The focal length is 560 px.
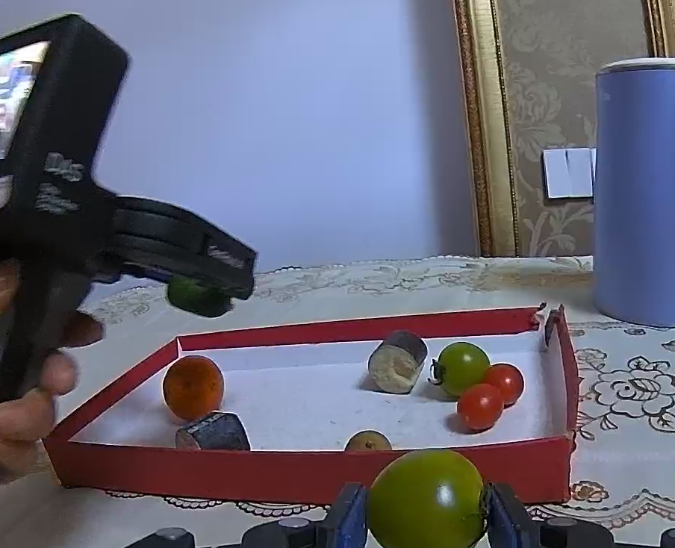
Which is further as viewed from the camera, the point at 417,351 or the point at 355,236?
the point at 355,236

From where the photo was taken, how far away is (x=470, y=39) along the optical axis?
0.932m

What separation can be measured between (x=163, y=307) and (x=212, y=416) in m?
0.525

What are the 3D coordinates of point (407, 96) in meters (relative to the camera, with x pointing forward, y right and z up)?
(1.080, 0.129, 0.359)

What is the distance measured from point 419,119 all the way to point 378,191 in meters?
0.168

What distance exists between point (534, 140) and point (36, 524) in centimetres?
95.2

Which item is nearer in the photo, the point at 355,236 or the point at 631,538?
the point at 631,538

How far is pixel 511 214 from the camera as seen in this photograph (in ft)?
3.222

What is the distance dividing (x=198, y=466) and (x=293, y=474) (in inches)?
2.17

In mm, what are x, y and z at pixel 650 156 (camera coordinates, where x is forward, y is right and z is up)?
(405, 253, 107)

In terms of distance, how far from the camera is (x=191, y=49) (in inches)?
44.95

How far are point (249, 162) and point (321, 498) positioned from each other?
3.245 ft

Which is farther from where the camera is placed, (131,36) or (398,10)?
(131,36)

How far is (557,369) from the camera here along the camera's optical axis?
1.095 ft

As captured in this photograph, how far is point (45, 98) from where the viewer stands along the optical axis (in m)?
0.172

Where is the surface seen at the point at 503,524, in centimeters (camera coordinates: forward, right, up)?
(10.2, 3.3, -5.1)

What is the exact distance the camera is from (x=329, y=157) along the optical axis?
3.721ft

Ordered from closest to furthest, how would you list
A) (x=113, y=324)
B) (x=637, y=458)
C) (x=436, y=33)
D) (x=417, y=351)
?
(x=637, y=458)
(x=417, y=351)
(x=113, y=324)
(x=436, y=33)

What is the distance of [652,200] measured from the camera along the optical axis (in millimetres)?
410

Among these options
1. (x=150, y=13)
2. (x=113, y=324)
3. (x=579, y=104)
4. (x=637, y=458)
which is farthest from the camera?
(x=150, y=13)

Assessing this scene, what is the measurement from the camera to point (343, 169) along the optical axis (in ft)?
3.719

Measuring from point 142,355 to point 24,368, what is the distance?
15.80 inches

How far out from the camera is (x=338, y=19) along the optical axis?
3.516ft
